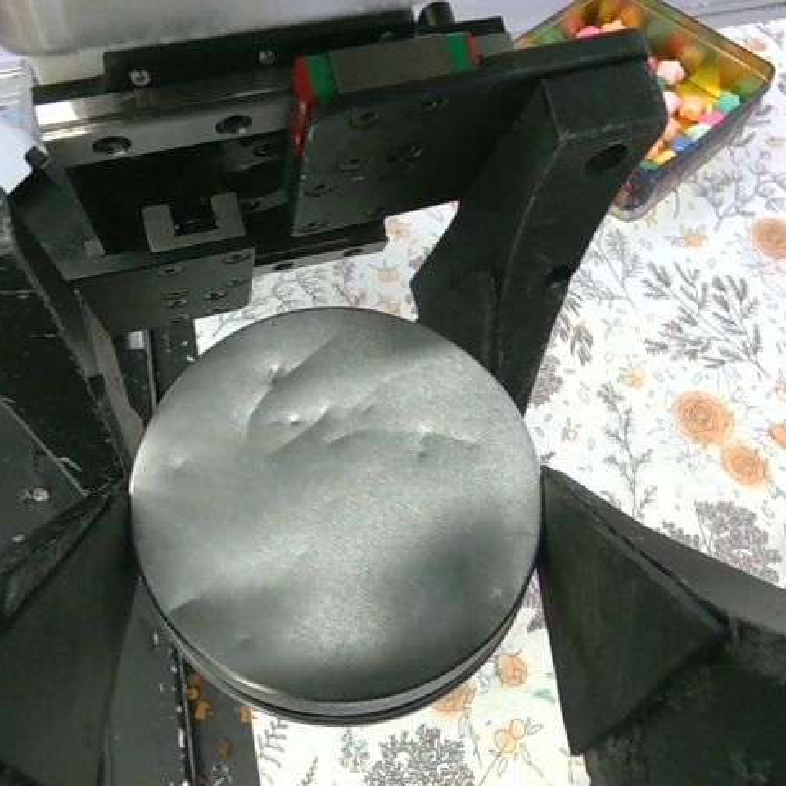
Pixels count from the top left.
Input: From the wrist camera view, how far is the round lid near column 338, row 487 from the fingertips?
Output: 0.5 in
